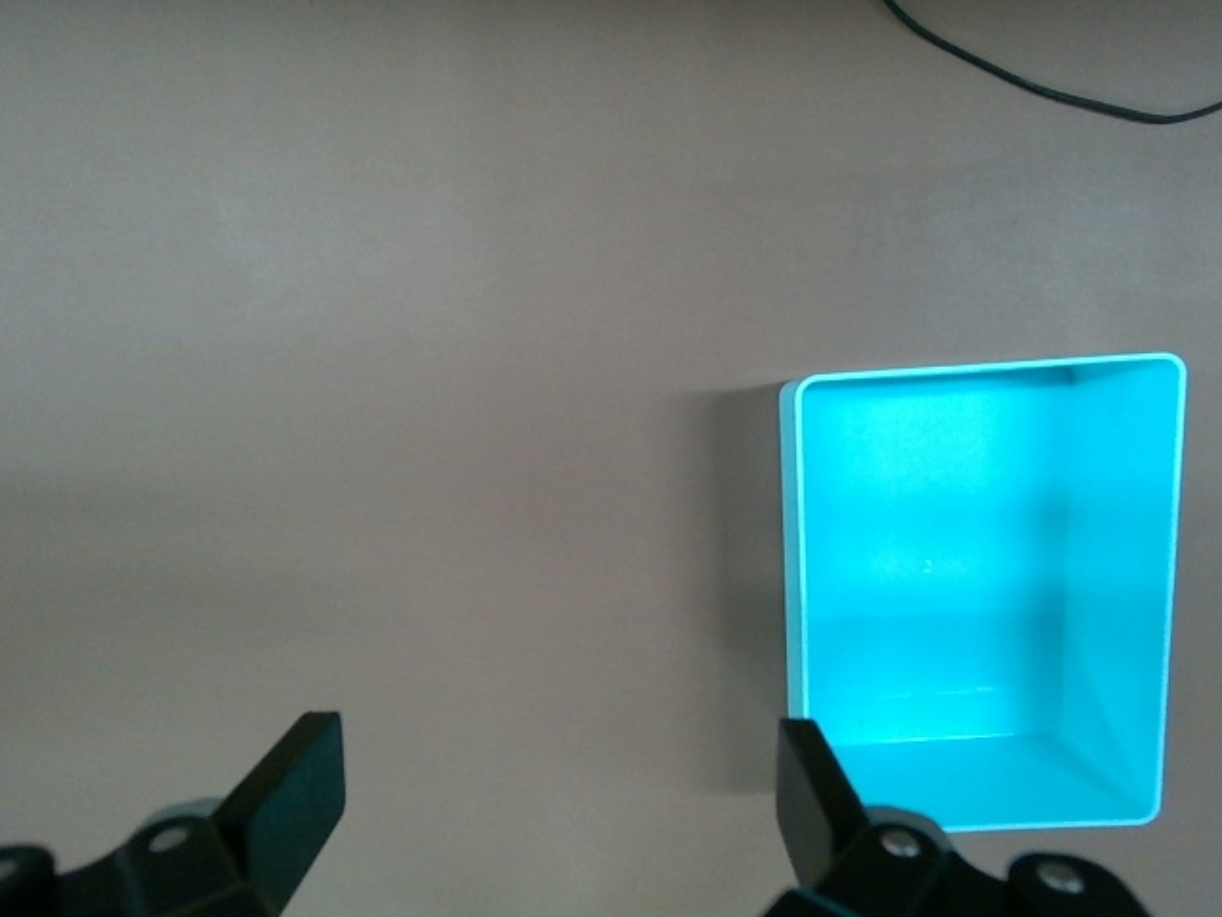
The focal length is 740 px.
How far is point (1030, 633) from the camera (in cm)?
57.8
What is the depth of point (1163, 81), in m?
0.515
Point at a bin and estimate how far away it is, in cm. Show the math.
Position in the image: (953, 575)
Edges: (982, 366), (995, 830)
Span in the image = sqrt((995 - 982)^2 + (830 - 366)^2) = 464 px
True span ≈ 32.3 cm
Depth = focal length * true span / span in the image = 740 * 32.3 / 464 = 51.5 cm
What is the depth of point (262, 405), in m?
0.560
